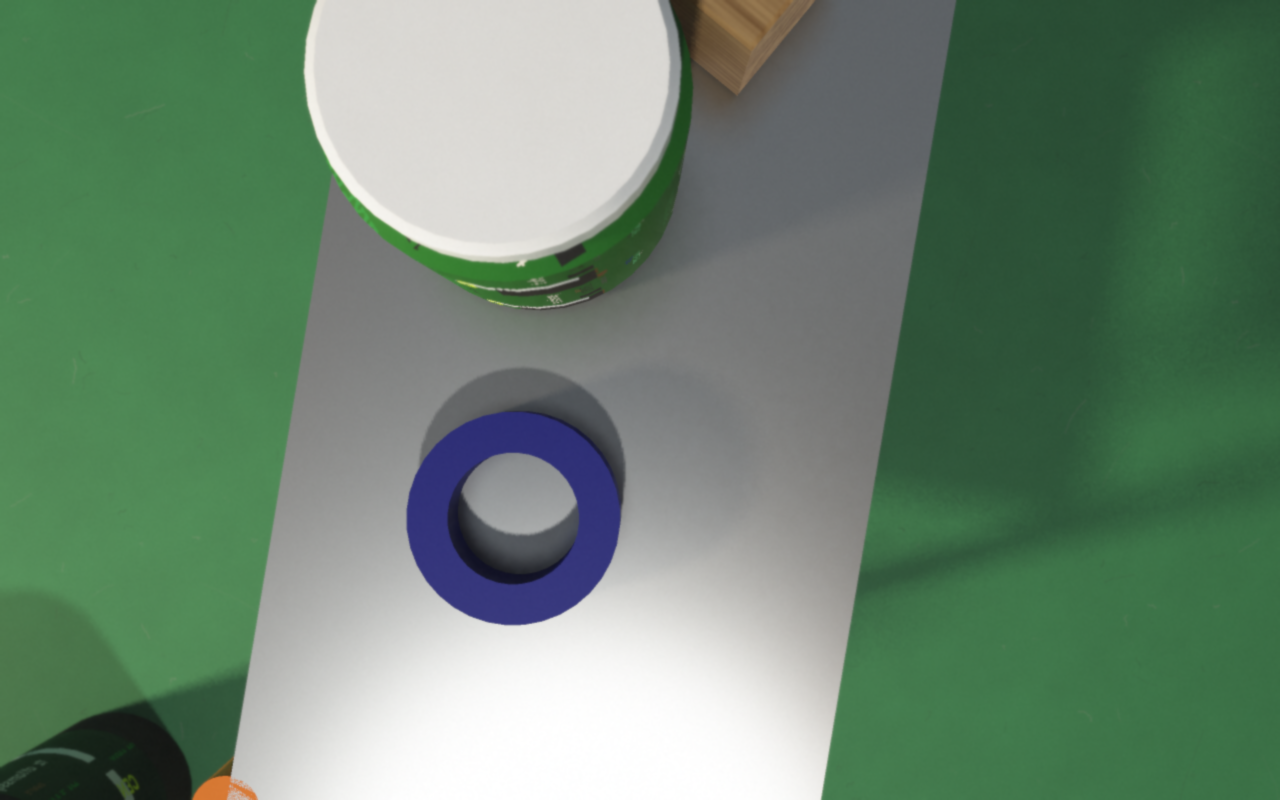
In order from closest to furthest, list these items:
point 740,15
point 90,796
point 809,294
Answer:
point 740,15
point 809,294
point 90,796

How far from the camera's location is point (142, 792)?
70.5 centimetres

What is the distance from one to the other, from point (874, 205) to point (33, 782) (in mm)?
510

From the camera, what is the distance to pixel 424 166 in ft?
0.764

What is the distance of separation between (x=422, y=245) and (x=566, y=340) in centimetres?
9.9

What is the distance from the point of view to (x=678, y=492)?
1.134 feet

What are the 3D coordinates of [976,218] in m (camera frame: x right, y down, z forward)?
(0.193, -0.104, 0.770)

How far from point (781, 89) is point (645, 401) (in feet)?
0.286

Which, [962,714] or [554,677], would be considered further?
[962,714]

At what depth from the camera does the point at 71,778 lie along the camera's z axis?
0.659 m

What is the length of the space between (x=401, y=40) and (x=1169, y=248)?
63.9cm

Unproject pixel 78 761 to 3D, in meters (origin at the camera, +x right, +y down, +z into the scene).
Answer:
(-0.284, 0.183, 0.680)

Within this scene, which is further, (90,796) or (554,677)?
(90,796)

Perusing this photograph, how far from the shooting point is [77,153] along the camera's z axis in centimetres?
77.0

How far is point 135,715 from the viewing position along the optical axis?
0.771 m

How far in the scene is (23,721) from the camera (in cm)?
77.2

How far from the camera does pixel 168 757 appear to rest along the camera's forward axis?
0.752 metres
